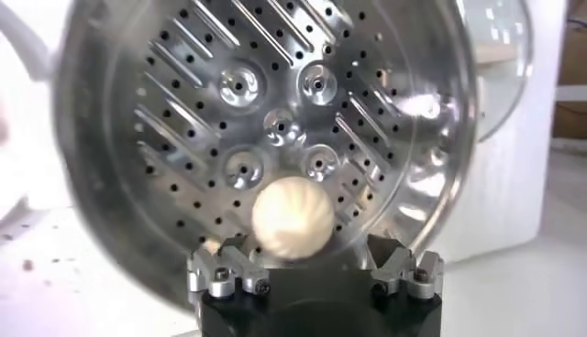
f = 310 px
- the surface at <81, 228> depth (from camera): 39.0 cm
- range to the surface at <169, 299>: 20.6 cm
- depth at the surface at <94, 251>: 40.0 cm
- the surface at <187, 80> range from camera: 24.7 cm
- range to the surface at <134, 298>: 42.8 cm
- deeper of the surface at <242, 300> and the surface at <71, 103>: The surface at <71, 103>
